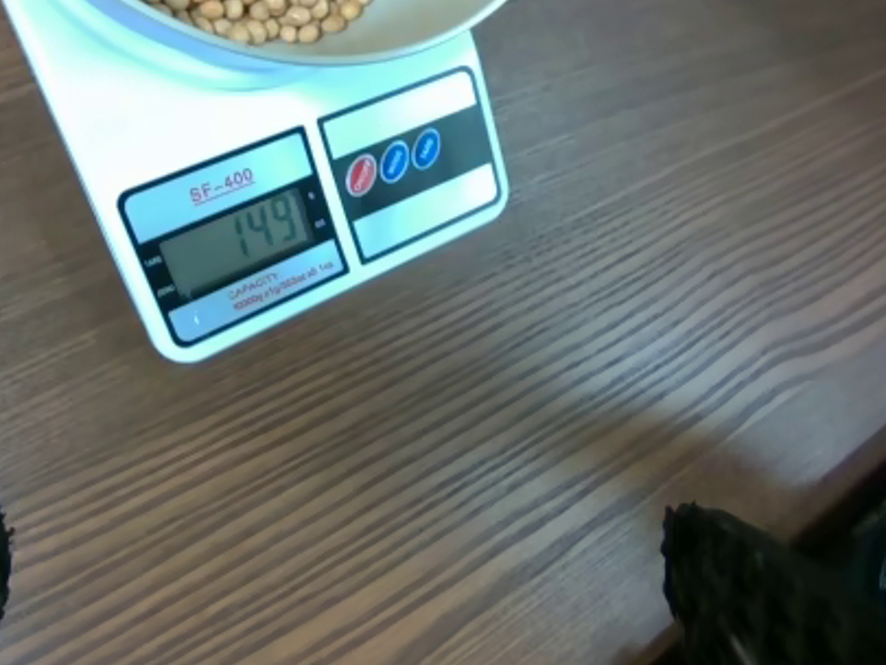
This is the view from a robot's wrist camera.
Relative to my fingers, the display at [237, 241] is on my left.
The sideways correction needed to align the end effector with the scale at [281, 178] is 2.5 cm left.
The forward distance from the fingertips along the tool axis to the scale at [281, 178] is 16.4 cm.
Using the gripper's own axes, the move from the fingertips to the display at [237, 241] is 3.9 cm left, 2.0 cm down and 15.2 cm forward.
